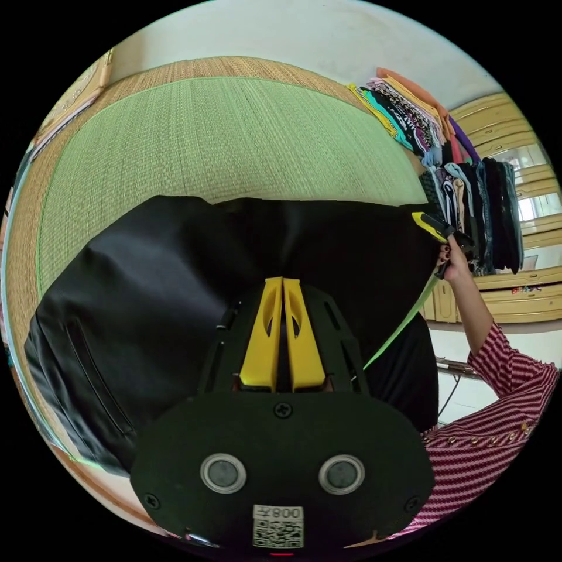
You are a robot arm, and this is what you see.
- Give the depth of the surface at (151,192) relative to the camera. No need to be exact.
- 130 millimeters
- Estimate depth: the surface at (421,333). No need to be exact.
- 266 millimeters
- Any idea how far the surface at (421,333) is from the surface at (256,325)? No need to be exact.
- 361 millimeters
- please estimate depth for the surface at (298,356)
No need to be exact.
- 72 millimeters
